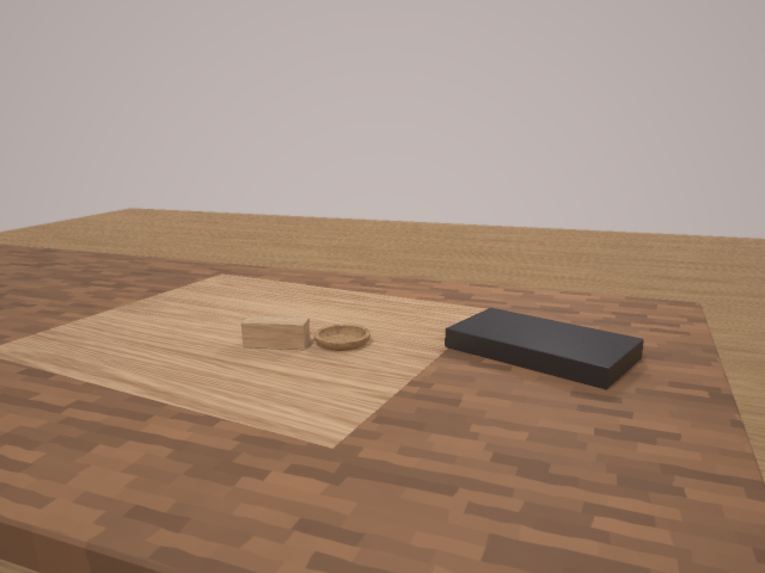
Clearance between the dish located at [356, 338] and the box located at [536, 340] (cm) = 7
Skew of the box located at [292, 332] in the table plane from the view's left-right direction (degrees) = 8
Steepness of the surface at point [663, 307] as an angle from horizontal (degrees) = 0
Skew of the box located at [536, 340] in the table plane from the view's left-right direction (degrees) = 40
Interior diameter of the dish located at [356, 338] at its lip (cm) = 5
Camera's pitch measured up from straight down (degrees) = 75
